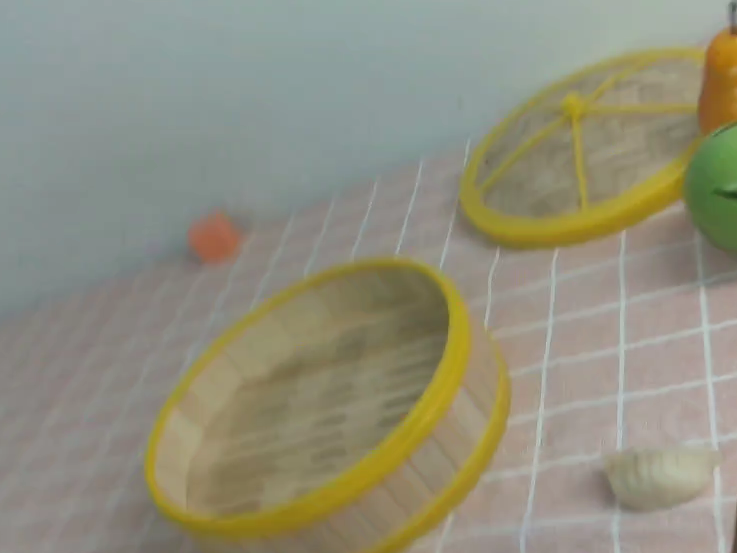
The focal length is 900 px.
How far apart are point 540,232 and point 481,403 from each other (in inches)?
6.65

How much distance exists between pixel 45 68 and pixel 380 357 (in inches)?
18.67

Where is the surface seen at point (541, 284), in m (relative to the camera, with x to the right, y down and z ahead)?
(0.115, 0.005, 0.598)

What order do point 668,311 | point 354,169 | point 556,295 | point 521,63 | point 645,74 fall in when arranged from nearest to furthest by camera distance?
point 668,311, point 556,295, point 645,74, point 521,63, point 354,169

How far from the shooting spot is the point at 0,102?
0.883 meters

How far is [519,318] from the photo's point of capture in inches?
22.94

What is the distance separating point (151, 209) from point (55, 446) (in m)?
0.267

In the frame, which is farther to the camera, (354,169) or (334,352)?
(354,169)

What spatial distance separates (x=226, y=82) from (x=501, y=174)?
0.927 ft

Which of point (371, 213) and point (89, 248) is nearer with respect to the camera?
point (371, 213)

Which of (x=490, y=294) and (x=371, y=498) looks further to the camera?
(x=490, y=294)

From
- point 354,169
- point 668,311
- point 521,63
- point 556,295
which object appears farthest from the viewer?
point 354,169

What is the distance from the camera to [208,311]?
0.828m

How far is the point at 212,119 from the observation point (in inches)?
33.68

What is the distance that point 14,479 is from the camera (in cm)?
78.1

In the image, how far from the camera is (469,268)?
65.6cm

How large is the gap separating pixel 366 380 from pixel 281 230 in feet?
1.142

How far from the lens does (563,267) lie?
599mm

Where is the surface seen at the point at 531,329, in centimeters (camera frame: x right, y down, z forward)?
(10.3, 3.3, 56.8)

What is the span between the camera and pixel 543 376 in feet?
1.739

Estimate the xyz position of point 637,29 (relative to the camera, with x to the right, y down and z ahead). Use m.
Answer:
(0.217, -0.199, 0.731)

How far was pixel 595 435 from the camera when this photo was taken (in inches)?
18.71

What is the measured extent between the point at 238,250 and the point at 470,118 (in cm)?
25.8
